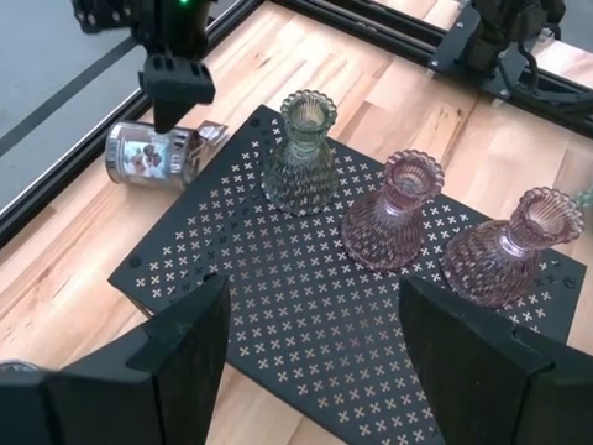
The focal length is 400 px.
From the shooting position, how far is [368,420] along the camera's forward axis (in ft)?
0.875

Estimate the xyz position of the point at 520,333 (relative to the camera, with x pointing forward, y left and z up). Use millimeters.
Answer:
(74, -41, -20)

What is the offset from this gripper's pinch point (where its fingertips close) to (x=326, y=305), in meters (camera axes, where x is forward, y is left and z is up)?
(0.193, -0.017, -0.043)

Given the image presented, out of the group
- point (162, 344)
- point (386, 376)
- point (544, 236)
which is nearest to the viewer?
point (162, 344)

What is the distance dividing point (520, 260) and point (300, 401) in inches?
7.23

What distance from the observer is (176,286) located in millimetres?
301

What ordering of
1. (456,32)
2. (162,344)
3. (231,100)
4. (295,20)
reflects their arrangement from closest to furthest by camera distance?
(162,344), (231,100), (456,32), (295,20)

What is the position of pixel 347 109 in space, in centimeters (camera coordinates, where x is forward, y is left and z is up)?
(57.9, -7.3, 16.2)

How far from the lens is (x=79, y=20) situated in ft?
1.013

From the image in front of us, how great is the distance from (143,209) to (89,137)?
0.128 m

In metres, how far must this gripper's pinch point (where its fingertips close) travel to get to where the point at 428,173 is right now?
0.184

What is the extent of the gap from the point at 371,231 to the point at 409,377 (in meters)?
0.108

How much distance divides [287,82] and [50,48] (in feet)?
6.026

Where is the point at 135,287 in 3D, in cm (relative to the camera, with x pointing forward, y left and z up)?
(29.9, 12.3, -4.9)

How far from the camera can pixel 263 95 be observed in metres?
0.585

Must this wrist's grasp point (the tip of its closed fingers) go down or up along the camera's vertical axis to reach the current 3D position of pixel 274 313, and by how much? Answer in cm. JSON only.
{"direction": "down", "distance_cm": 4.8}

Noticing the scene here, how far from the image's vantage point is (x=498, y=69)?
23.37 inches

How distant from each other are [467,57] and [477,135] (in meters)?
0.118

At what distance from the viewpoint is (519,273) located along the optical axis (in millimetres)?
297

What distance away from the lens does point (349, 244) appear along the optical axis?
325 mm

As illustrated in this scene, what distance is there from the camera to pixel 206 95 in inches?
12.96

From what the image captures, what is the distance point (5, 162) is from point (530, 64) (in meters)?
1.773

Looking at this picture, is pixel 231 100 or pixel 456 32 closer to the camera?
pixel 231 100

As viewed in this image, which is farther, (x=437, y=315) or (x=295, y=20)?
(x=295, y=20)

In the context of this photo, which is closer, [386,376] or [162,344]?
[162,344]

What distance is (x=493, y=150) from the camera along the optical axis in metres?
0.561

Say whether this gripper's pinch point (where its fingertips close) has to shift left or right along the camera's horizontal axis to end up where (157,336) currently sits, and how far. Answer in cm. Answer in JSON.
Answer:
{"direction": "left", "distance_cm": 3.0}
